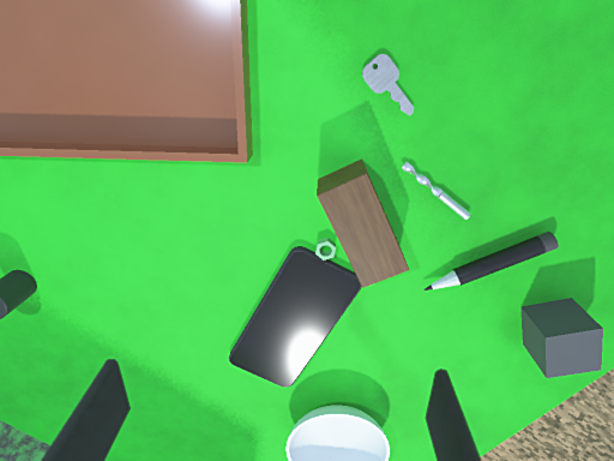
From the camera's point of view, is the nut at 330,252 or the block at 361,223 farther away?
nut
From the camera's point of view, is the bowl at 337,436 or the key at 386,81 farther away?
bowl
How far from the camera would you say the surface at 143,265 is? (in inches)
14.2
The phone at 294,317 is less than 30 in from camera, true?
Yes
